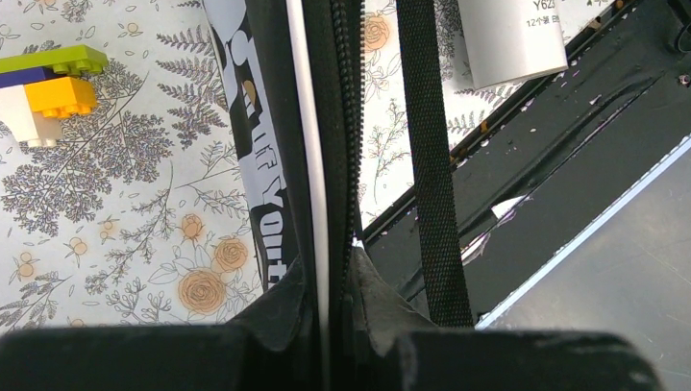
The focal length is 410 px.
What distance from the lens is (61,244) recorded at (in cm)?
33.2

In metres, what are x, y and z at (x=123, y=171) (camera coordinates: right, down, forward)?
(-0.178, -0.019, 0.329)

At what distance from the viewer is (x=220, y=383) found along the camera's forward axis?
0.099 ft

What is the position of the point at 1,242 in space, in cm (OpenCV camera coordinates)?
(-27.9, 3.8, 32.8)

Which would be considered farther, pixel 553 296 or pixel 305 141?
pixel 553 296

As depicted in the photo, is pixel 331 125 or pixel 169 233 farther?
pixel 169 233

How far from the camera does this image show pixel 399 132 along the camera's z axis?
34.3 cm

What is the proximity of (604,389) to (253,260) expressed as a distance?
333 millimetres

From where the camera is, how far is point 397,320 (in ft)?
0.257

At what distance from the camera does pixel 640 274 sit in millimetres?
374

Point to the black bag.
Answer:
(260, 158)

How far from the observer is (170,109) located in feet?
1.072

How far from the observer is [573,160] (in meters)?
0.356

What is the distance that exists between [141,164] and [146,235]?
5.8 cm

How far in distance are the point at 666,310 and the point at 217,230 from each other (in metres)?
0.414

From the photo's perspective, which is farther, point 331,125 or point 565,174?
point 565,174

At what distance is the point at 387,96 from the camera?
0.339 meters

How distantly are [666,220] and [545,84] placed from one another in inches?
6.65
